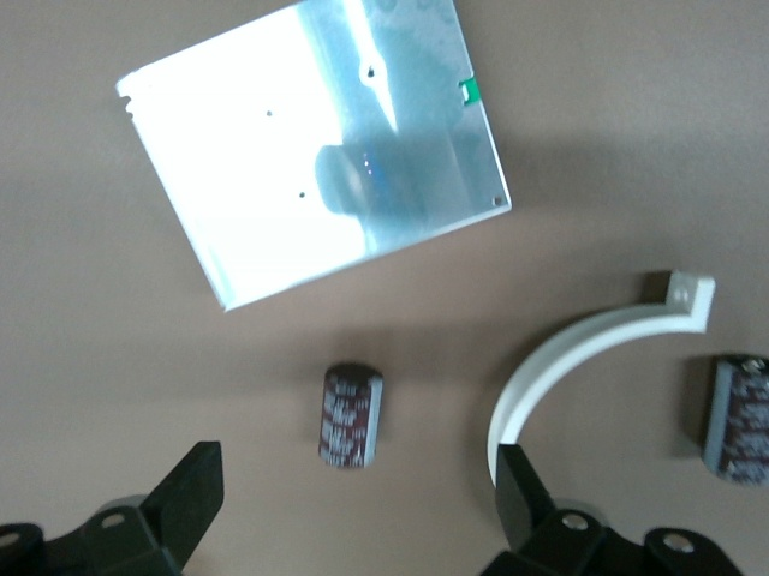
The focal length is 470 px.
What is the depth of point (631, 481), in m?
0.269
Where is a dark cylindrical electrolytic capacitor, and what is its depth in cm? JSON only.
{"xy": [353, 384], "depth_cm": 22.6}
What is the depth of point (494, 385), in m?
0.253
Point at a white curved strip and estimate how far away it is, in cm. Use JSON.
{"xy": [685, 312], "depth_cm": 21.7}
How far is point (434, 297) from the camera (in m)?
0.239
